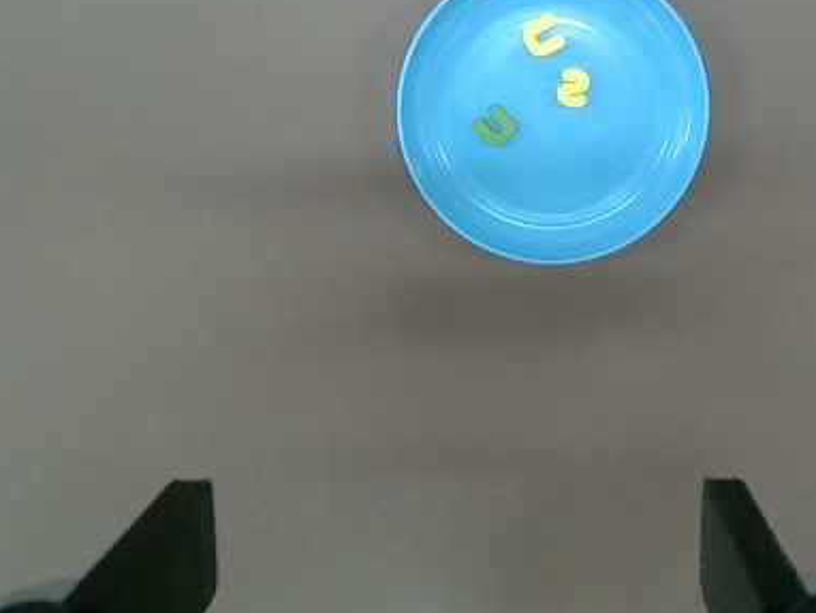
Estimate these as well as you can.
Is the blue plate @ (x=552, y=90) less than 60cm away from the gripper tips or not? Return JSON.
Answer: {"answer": true}
